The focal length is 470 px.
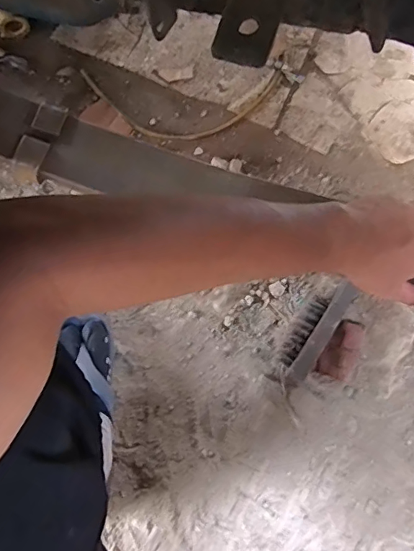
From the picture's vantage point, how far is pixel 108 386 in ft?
2.060

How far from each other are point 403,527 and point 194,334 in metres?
0.357

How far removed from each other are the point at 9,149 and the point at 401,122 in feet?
1.926

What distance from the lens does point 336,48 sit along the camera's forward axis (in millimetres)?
764

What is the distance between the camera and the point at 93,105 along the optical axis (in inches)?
28.35

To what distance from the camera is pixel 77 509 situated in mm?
254

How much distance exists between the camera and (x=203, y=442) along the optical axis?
2.096 ft

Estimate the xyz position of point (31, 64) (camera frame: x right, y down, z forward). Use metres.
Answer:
(-0.284, -0.342, 0.741)

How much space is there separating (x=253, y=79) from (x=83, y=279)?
0.662 m

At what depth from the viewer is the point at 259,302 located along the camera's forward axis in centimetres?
67.4

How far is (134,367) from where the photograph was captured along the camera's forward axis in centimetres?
65.5

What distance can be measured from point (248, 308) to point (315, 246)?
0.367 metres

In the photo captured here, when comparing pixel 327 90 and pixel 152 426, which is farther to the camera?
pixel 327 90

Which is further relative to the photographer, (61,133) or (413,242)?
(61,133)

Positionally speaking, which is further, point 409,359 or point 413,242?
point 409,359

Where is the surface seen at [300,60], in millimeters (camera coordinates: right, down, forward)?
(153, -354, 754)

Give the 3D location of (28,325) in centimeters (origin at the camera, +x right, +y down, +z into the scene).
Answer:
(-7.0, 2.0, 18.7)

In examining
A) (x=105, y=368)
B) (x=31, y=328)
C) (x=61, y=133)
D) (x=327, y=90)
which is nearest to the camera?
(x=31, y=328)

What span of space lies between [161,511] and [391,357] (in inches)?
14.22

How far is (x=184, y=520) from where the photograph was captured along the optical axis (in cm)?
62.5

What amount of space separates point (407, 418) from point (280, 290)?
9.19 inches

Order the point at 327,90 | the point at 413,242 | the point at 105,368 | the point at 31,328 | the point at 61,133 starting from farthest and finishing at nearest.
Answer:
the point at 327,90 > the point at 105,368 > the point at 61,133 > the point at 413,242 > the point at 31,328

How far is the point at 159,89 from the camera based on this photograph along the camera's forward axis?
73.7cm
